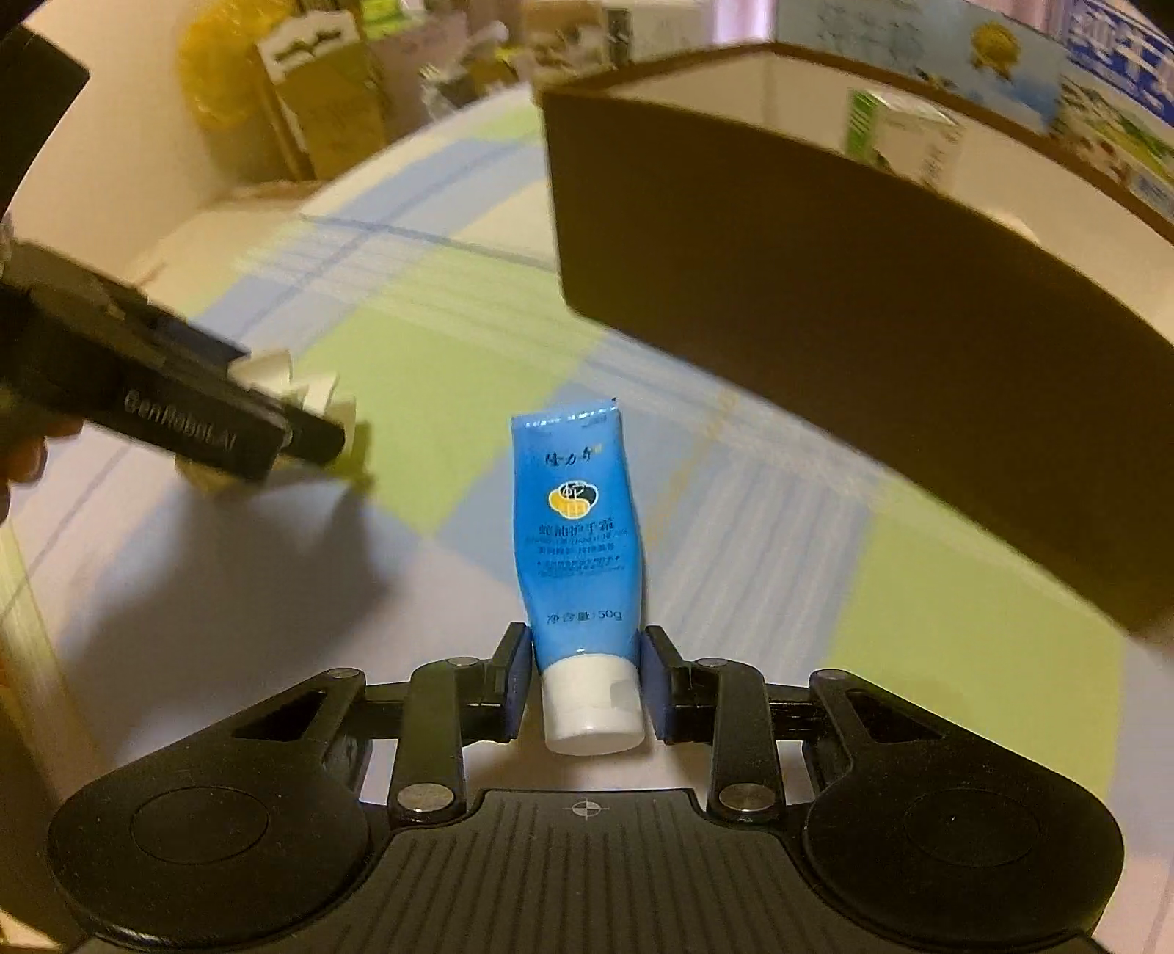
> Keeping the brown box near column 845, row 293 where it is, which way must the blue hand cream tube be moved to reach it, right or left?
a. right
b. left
a. right
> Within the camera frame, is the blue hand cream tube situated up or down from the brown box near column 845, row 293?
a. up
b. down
b. down
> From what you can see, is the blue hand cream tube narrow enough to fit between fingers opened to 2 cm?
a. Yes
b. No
b. No
